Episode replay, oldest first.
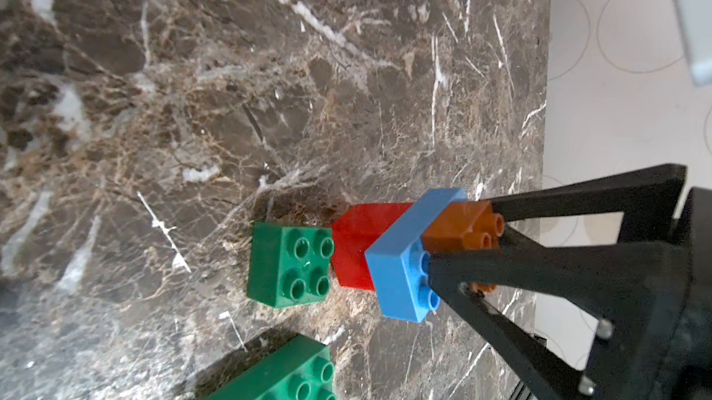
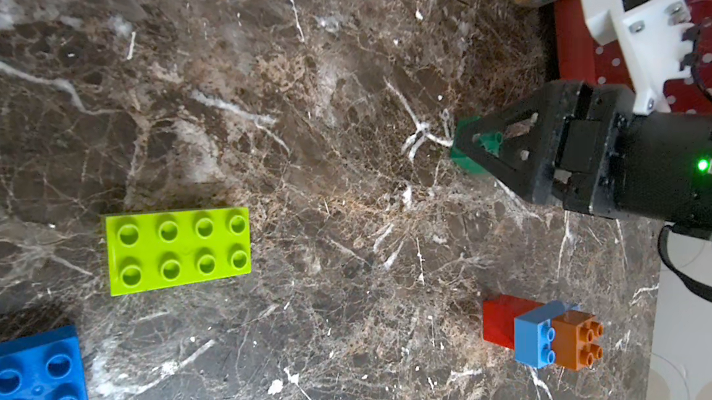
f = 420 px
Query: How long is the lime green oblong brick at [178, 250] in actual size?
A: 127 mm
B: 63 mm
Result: B
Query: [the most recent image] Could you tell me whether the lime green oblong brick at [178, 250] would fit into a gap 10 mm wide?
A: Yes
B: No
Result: B
